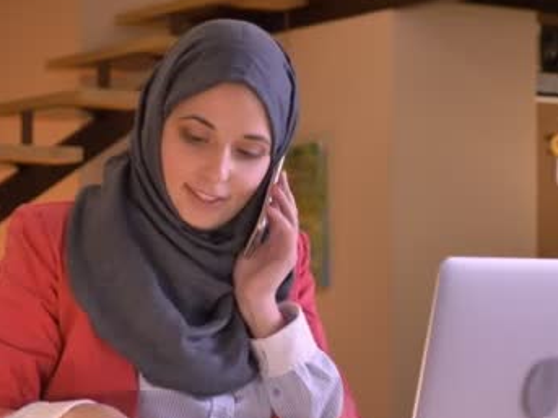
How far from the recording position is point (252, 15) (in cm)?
643

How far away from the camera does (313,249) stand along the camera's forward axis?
599 cm

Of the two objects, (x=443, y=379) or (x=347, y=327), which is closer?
(x=443, y=379)

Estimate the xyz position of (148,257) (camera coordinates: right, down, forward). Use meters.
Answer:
(-0.18, 0.07, 2.22)

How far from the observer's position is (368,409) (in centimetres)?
571

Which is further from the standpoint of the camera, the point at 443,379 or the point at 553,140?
the point at 553,140

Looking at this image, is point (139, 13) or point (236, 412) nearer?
point (236, 412)

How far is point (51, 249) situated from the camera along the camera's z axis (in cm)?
217

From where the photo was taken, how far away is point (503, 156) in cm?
589

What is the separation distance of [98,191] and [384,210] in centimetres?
343

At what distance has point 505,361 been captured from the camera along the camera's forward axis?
1.61 m

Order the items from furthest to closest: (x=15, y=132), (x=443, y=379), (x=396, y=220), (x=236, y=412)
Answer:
(x=15, y=132)
(x=396, y=220)
(x=236, y=412)
(x=443, y=379)

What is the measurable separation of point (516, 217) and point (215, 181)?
3.89m

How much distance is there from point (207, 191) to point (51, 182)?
4.10 m

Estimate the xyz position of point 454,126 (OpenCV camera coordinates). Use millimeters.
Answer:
(652, -308, 5777)

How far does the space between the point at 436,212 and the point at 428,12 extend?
0.73 metres

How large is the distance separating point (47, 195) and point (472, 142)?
76.6 inches

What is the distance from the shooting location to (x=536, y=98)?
20.0 ft

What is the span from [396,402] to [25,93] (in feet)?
7.95

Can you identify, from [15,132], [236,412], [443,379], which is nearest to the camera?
[443,379]

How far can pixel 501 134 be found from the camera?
5891 millimetres

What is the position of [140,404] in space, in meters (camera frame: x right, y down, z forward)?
(-0.19, 0.27, 2.17)

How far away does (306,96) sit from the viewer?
6.12 m
